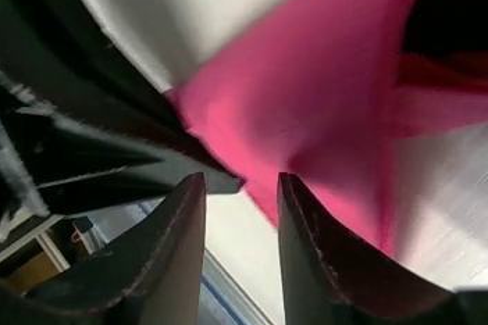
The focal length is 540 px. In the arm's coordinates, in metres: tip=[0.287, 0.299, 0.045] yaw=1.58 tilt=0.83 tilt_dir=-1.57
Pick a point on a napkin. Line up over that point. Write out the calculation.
Napkin: pixel (313, 103)
Spot straight below the gripper: (305, 126)
Gap right in the image ≈ 0.002 m
Gap up in the image ≈ 0.012 m
Image right, in the arm's axes = (cos(yaw), sin(yaw)) = (cos(1.58), sin(1.58)) = (-0.009, 1.000)
Image up, in the arm's axes = (-sin(yaw), cos(yaw)) = (-1.000, -0.009)
Move = gap right * image right + gap up * image up = 0.002 * (-0.009, 1.000) + 0.012 * (-1.000, -0.009) = (-0.012, 0.002) m
Goal = tip + move = (0.287, 0.299) + (-0.012, 0.002) = (0.275, 0.301) m
Length of the move = sqrt((-0.012)^2 + 0.002^2) = 0.012 m
Lined up already (within 0.02 m)? 0.012 < 0.02, so yes
